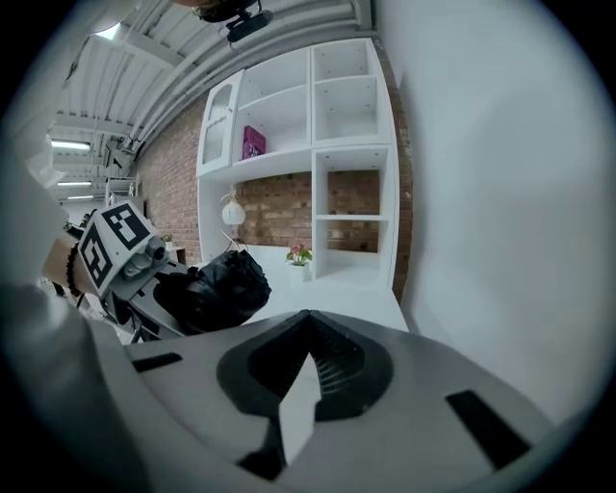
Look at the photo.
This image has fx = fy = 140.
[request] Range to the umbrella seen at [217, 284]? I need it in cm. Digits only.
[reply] 13.4
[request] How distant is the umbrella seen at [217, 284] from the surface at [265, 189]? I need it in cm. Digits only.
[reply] 92.8
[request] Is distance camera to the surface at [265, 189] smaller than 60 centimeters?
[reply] no
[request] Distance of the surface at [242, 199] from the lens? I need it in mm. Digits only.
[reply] 1009
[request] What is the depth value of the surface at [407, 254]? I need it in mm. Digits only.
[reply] 750
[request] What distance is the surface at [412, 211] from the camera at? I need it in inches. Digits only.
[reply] 27.7
